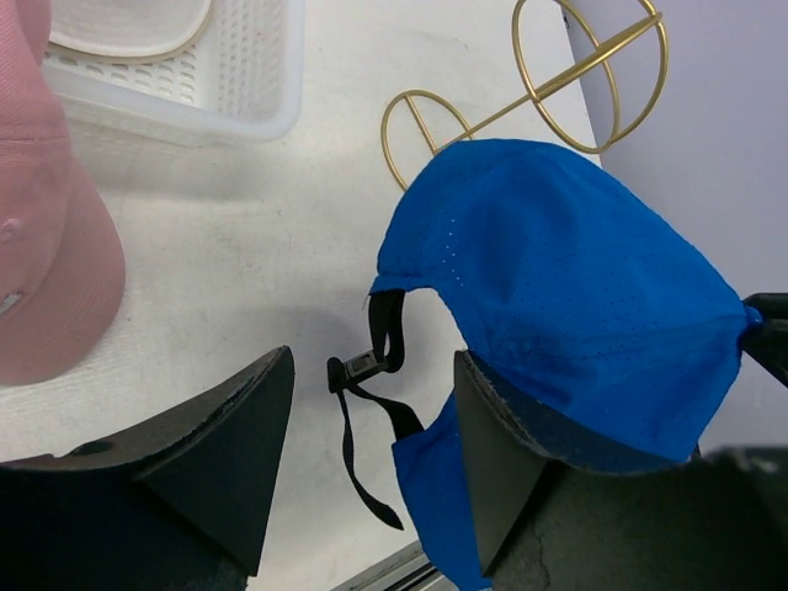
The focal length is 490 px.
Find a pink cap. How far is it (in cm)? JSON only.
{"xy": [42, 310], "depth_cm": 23.6}
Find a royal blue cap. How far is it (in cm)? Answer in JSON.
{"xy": [608, 325], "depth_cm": 14.1}
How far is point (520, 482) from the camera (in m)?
0.074
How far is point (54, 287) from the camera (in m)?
0.234
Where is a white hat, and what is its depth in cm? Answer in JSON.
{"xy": [111, 30], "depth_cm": 33.2}
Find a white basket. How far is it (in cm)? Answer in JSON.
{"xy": [230, 89], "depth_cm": 37.4}
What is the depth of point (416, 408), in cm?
46.8
